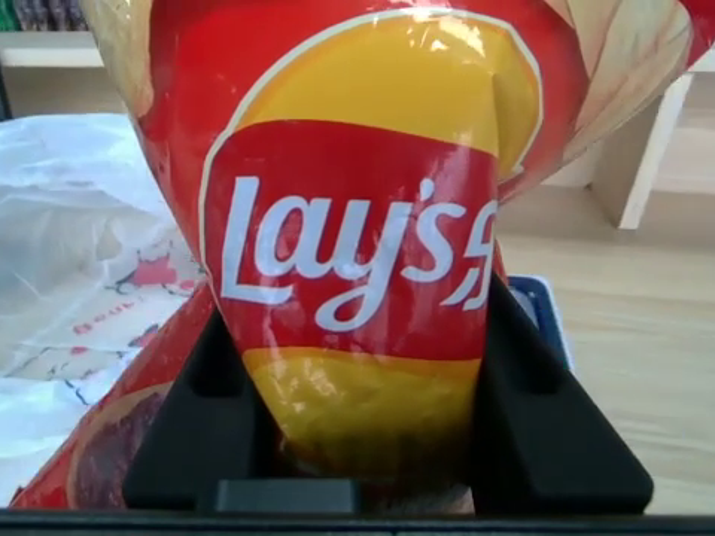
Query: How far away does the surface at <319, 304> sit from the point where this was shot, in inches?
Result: Around 2.7 in.
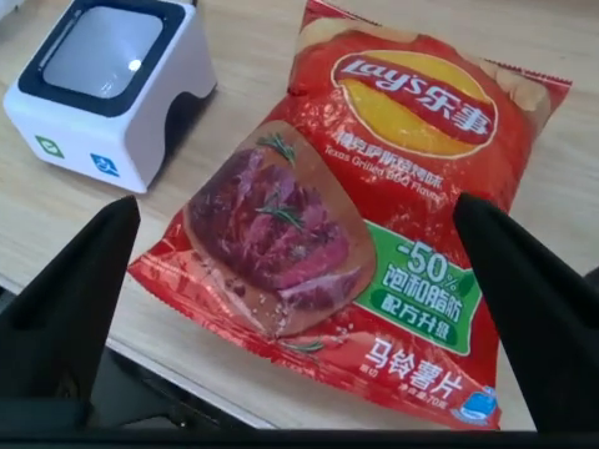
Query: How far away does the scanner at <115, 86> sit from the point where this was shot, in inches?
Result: Around 9.4 in.
